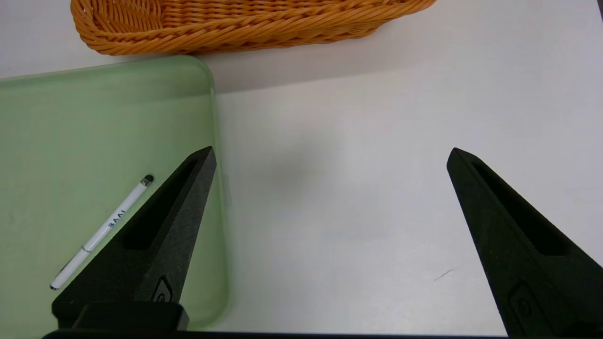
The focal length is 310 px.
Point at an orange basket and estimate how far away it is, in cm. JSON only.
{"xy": [226, 28], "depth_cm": 23.9}
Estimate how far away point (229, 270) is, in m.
0.294
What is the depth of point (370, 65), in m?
0.319
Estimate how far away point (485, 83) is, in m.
0.312
